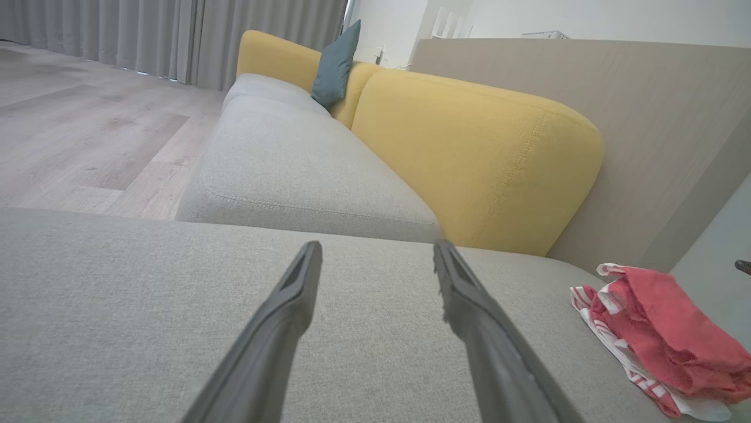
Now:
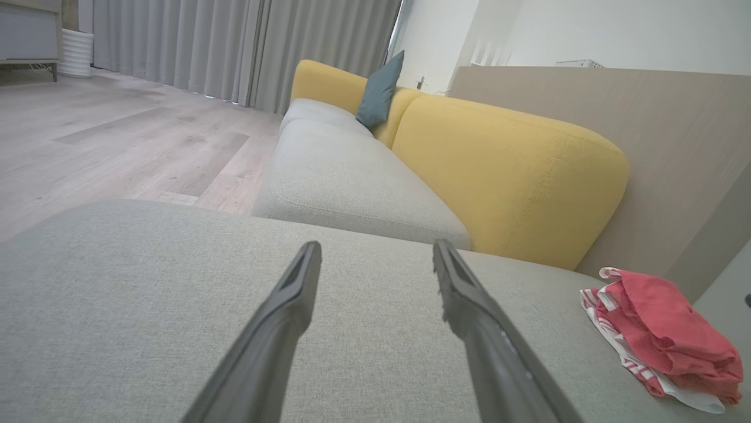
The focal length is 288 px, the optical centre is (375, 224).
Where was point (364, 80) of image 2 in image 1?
[317, 53]
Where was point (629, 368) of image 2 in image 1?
[637, 382]
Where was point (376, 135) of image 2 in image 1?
[334, 114]
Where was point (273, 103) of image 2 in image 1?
[218, 79]
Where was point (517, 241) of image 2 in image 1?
[492, 228]
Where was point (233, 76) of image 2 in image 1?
[169, 48]
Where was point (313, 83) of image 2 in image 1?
[260, 57]
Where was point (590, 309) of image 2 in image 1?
[584, 310]
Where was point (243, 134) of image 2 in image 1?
[181, 114]
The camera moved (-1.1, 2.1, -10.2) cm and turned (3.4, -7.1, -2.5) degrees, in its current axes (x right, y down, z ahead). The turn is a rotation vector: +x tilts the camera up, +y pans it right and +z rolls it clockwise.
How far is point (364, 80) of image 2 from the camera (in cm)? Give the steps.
Same point in image 1: (317, 53)
Lens distortion: small
Corrected for the turn = (317, 53) rotated by (-3.4, 7.1, 2.5) degrees = (361, 76)
Shift in y = 76 - 80 = -4 px, too small to triangulate
Depth by eye ≈ 274.2 cm
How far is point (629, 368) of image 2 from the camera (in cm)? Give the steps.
Same point in image 1: (637, 382)
Lens distortion: too large to triangulate
Depth by eye ≈ 35.9 cm
